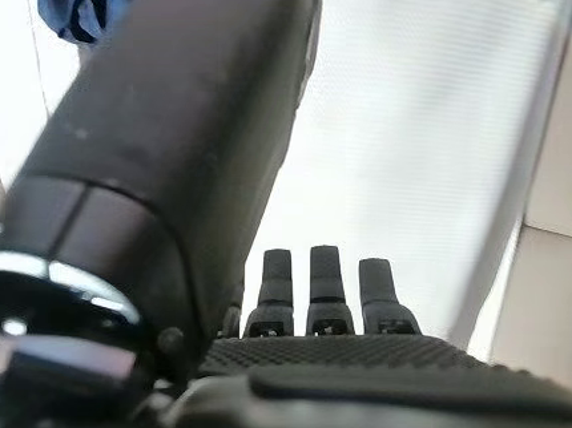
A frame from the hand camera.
* **the surface at 436,267 depth (centimetres):** 37.6
* **the surface at 361,214 depth (centimetres):** 36.6
* **the surface at 333,89 depth (centimetres):** 34.5
* **the surface at 431,301 depth (centimetres):** 38.9
* **dist the surface at 431,301 to the surface at 436,267 (centimetres):** 3.6
